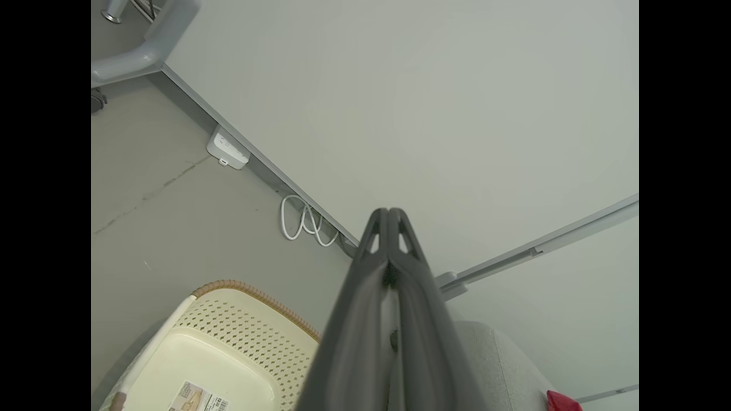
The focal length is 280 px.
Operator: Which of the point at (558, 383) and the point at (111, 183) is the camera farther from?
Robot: The point at (558, 383)
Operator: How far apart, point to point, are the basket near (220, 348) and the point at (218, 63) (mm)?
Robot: 560 millimeters
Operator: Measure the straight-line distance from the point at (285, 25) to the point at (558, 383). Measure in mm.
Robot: 1747 millimeters
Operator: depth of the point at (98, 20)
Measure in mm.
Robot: 648 millimeters
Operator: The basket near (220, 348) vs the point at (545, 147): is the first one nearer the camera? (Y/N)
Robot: Y
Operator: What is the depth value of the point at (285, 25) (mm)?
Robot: 551 millimeters
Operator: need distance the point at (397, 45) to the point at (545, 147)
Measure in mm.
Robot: 412 millimeters
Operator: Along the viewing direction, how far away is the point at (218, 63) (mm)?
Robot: 614 millimeters
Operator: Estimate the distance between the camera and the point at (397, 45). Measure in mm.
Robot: 540 millimeters
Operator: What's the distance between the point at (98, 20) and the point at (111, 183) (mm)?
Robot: 439 millimeters
